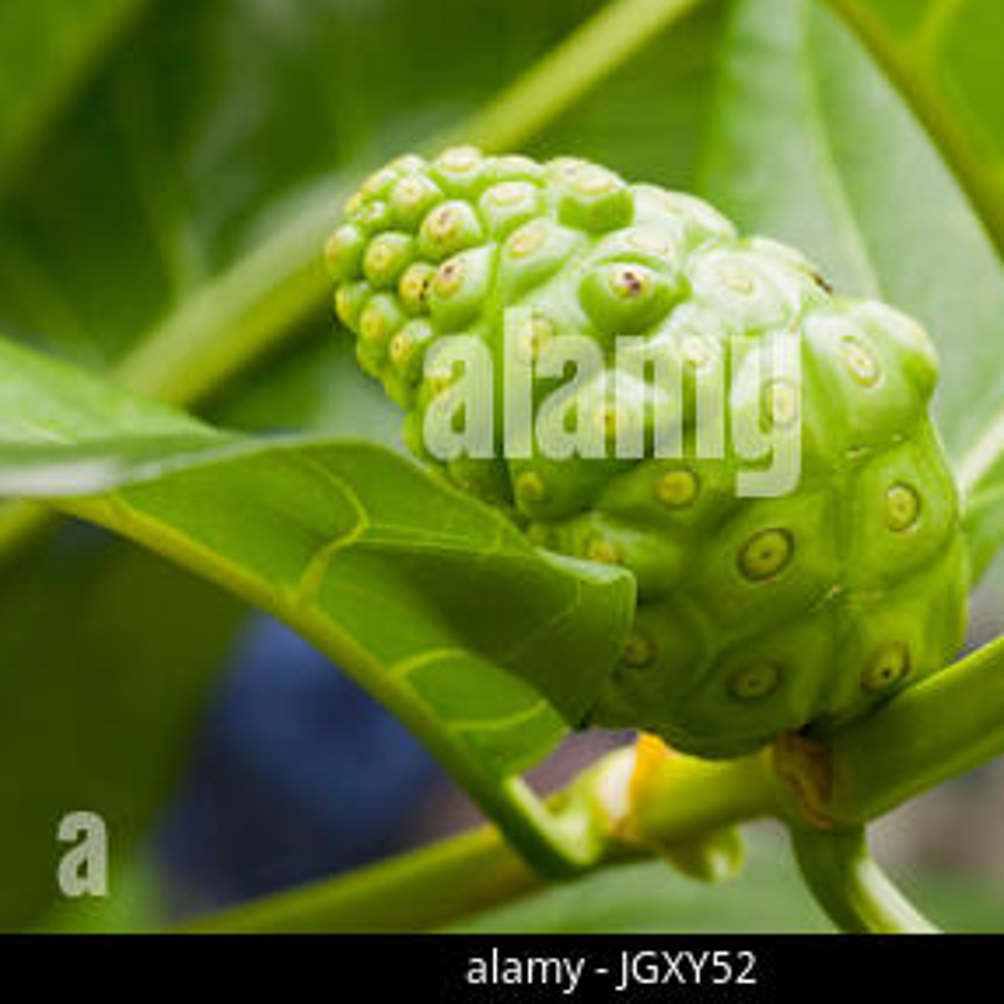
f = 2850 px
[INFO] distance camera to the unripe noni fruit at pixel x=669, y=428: 24.3cm.
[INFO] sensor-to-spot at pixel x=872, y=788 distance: 26.3cm.
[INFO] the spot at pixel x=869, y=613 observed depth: 25.4cm.
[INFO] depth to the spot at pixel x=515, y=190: 25.1cm.
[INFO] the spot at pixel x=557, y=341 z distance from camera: 24.4cm.
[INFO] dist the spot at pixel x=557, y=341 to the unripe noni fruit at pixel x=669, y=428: 1.2cm.
